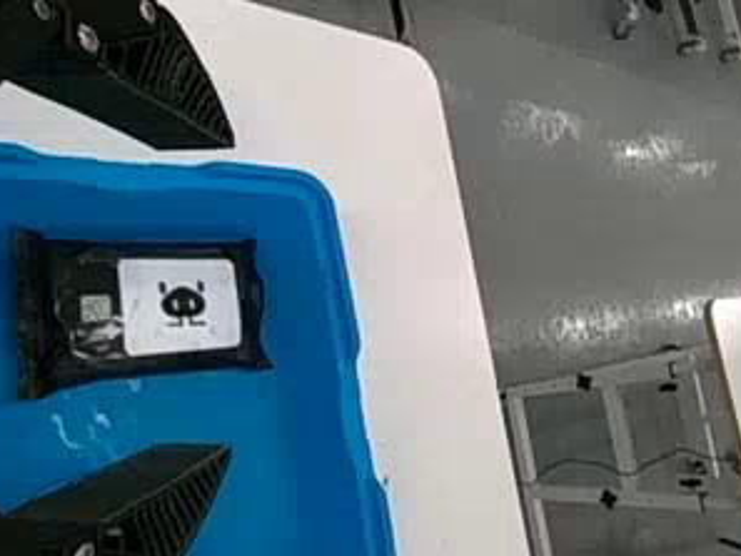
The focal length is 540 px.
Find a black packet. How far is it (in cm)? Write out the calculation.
Position in the image: (138, 310)
Edges: (141, 241), (145, 374)
Span in the image = √((145 - 141)² + (374 - 241)²) = 133 px
Actual span ≈ 7.9 cm
Distance = focal length · actual span / span in the image = 540 · 7.9 / 133 = 32.1 cm
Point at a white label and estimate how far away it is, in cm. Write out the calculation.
Position in the image: (178, 292)
Edges: (124, 308), (238, 299)
Span in the image = √((238 - 124)² + (308 - 299)²) = 114 px
Actual span ≈ 6.6 cm
Distance = focal length · actual span / span in the image = 540 · 6.6 / 114 = 31.3 cm
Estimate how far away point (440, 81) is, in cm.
172.2
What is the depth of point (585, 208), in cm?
205.8
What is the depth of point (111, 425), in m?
0.32
